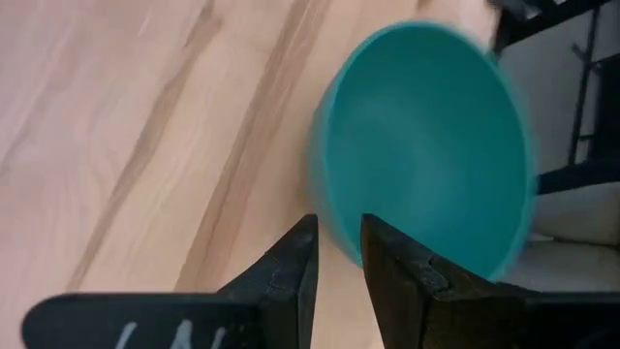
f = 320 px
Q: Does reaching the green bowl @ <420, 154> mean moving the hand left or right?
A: right
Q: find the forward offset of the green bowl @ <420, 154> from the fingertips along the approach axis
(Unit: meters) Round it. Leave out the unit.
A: 0.12
